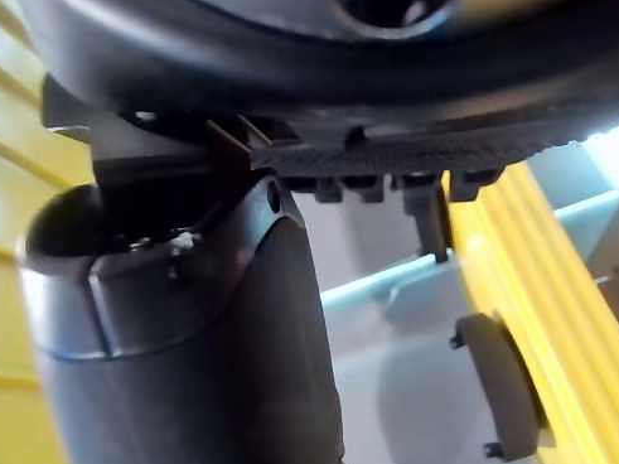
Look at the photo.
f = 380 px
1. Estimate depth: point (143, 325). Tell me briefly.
Point (143, 325) sits about 1.9 in away.
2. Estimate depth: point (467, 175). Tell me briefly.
Point (467, 175) sits about 3.5 in away.
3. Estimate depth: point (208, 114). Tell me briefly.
Point (208, 114) sits about 2.5 in away.
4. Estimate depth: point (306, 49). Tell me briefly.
Point (306, 49) sits about 2.0 in away.
